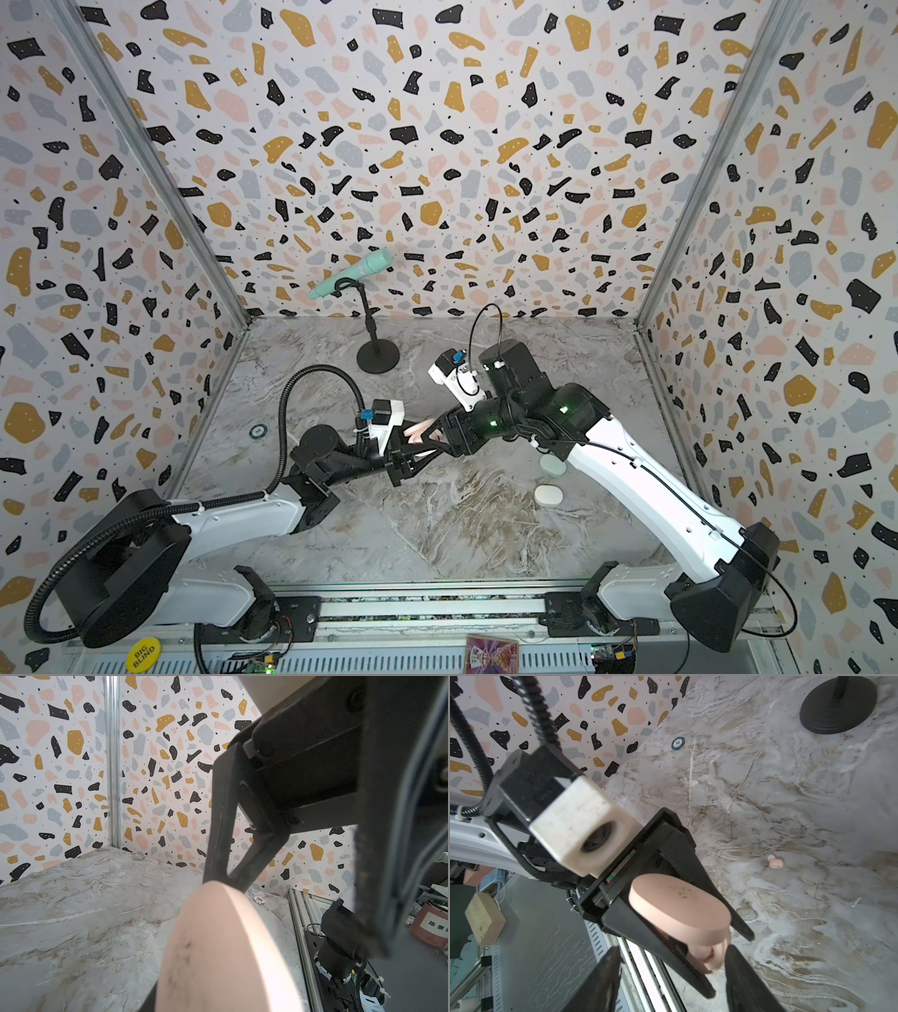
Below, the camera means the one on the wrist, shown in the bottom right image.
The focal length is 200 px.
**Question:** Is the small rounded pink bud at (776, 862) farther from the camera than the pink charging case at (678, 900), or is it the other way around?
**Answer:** small rounded pink bud

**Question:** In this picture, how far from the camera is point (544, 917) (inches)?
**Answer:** 21.9

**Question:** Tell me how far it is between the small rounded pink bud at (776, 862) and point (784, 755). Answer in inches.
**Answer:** 8.5

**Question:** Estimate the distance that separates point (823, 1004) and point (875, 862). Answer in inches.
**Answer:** 7.9

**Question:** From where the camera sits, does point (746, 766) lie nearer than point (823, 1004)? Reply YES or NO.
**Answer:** NO

